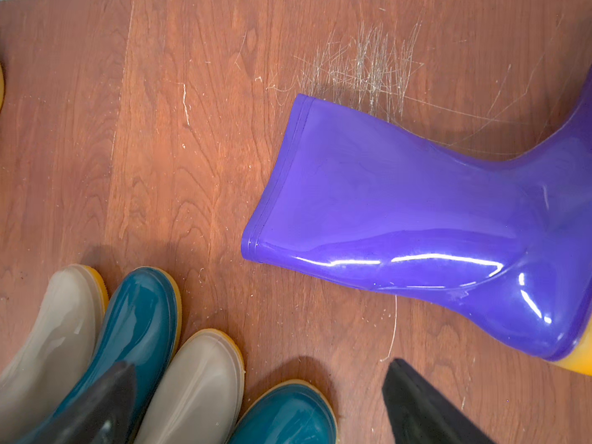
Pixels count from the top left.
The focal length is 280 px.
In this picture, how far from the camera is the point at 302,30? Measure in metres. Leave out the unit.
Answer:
0.319
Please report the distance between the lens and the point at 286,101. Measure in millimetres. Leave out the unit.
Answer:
313
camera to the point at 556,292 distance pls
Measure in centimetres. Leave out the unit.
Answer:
20.5
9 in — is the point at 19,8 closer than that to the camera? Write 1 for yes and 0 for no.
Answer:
0
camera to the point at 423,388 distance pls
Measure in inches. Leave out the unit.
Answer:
3.3
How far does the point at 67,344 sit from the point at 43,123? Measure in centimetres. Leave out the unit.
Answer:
28.6
